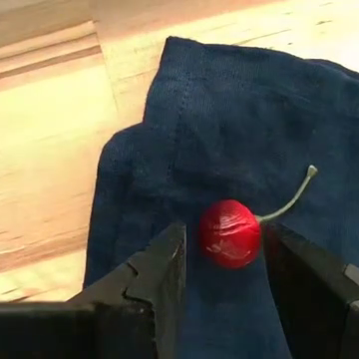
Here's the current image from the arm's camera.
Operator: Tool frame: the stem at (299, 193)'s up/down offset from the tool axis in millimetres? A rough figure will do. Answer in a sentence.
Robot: In the end effector frame, the vertical misalignment between the approach axis and the stem at (299, 193) is 10 mm up.
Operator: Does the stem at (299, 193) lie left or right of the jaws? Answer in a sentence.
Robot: The stem at (299, 193) is positioned to the gripper's right.
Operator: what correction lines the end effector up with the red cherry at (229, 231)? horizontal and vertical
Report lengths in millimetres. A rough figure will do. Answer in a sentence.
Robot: Before approaching the red cherry at (229, 231), the arm must first move 1 mm left and 3 mm up.
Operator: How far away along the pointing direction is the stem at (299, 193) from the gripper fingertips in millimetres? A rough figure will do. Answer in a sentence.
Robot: Along the tool axis, the stem at (299, 193) sits beyond the tool tip by 16 mm.
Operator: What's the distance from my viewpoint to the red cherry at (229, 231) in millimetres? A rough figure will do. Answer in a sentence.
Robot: The distance from the camera to the red cherry at (229, 231) is 107 mm.
